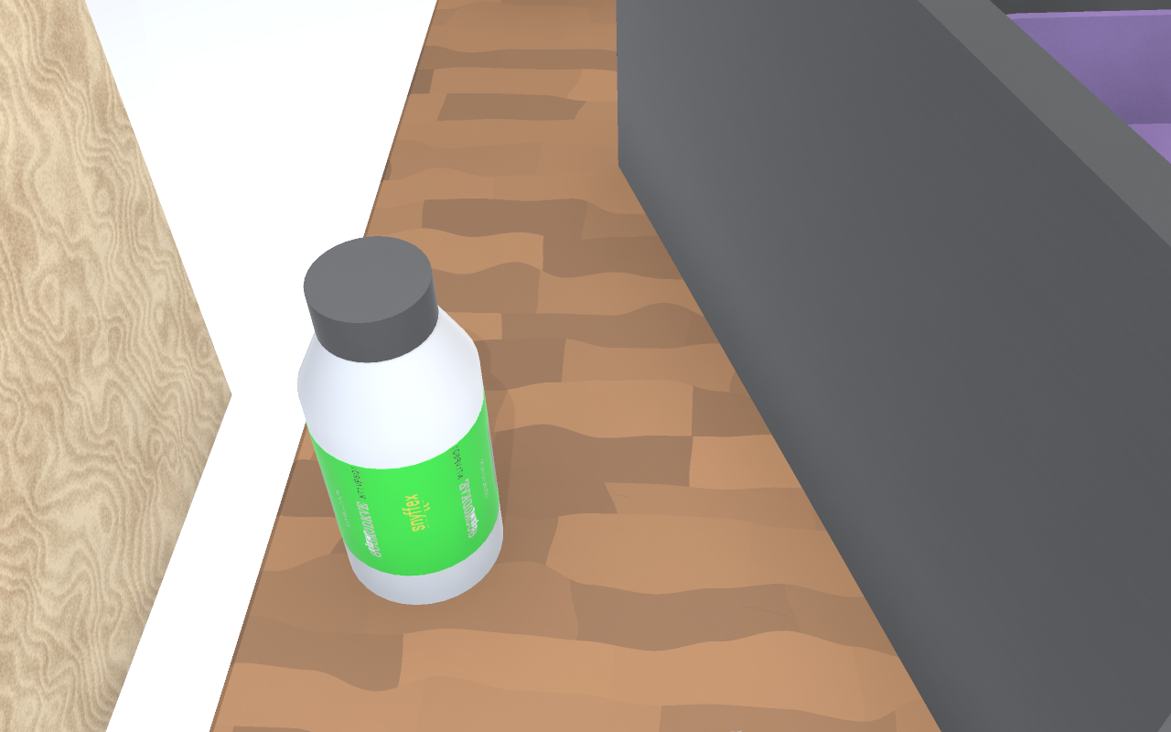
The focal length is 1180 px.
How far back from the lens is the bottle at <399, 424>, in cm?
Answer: 28.3
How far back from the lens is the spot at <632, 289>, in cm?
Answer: 42.4
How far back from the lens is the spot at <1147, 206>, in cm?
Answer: 18.5
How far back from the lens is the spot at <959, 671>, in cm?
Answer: 28.7
